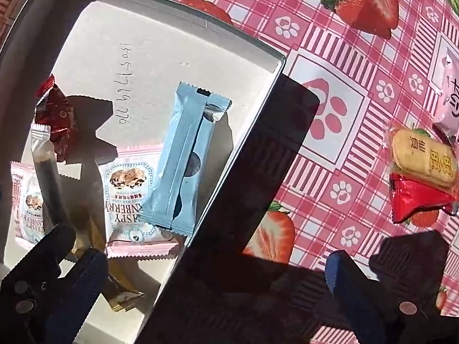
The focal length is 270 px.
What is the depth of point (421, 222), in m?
0.195
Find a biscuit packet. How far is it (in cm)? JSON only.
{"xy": [128, 177], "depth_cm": 17.5}
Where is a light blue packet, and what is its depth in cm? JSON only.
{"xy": [169, 206], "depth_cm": 16.5}
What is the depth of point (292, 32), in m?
0.175
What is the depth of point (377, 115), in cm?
18.3
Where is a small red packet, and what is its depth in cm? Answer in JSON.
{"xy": [55, 111], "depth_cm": 16.4}
